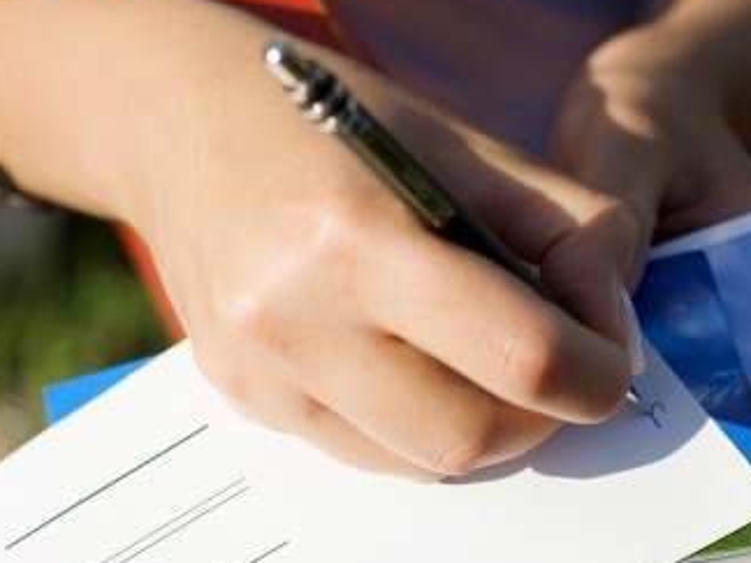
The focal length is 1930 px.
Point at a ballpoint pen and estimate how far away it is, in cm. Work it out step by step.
Pixel: (395, 165)
Edge pixels: (270, 45), (645, 406)
Apparent size = sqrt((645 - 270)**2 + (406 - 45)**2) = 521 px
True size ~ 10.8 cm
Depth = focal length * true size / apparent size = 1930 * 10.8 / 521 = 40.0 cm
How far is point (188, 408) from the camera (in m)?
0.477
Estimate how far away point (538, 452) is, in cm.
45.4
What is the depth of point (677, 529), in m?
0.443
